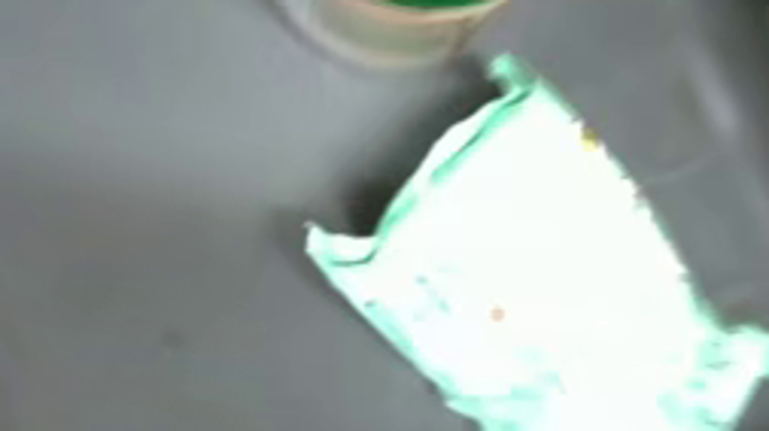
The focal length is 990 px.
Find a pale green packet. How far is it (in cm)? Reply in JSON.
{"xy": [518, 280], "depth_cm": 24.6}
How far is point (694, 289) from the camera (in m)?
0.284
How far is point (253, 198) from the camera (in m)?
0.256
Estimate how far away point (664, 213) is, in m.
0.281
